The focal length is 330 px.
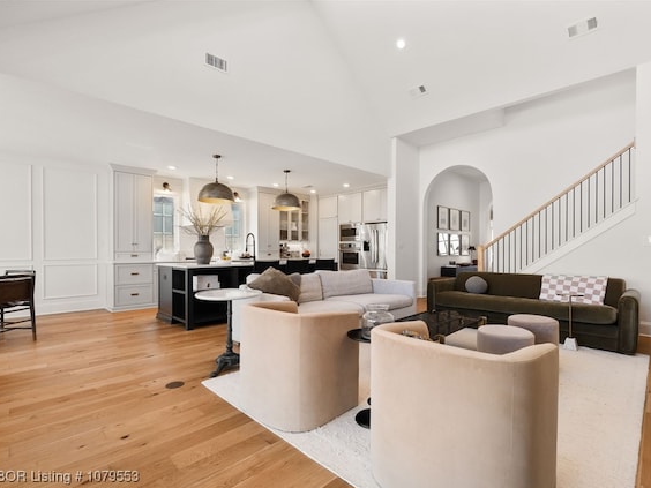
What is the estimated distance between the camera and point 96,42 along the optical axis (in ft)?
10.9

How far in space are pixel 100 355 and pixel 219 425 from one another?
209cm

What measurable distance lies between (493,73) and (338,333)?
15.9 feet

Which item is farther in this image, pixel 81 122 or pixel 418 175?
pixel 418 175

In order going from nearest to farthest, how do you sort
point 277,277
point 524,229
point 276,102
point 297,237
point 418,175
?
point 277,277 < point 276,102 < point 524,229 < point 418,175 < point 297,237

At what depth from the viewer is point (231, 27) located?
411 centimetres

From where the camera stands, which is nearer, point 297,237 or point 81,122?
point 81,122

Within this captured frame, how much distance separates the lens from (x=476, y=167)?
662 cm

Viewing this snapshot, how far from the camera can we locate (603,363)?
3.10 m

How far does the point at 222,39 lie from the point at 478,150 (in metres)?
5.01

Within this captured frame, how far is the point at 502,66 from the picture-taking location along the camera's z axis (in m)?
4.79

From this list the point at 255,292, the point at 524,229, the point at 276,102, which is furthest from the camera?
the point at 524,229

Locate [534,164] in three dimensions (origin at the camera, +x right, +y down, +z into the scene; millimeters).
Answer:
(3757, -1428, 5952)

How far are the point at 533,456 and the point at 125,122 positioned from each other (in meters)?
4.77

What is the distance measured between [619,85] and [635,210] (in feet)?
7.38

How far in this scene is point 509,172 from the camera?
6.23 m

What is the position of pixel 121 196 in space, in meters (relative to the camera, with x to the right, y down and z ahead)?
(-3.59, -0.84, 5.93)

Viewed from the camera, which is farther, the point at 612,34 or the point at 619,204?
the point at 619,204

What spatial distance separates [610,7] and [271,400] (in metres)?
5.38

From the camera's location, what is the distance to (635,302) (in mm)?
3297

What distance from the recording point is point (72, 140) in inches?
183

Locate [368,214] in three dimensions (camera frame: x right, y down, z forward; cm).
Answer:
(105, -72, 805)

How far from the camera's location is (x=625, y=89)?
5.07 m
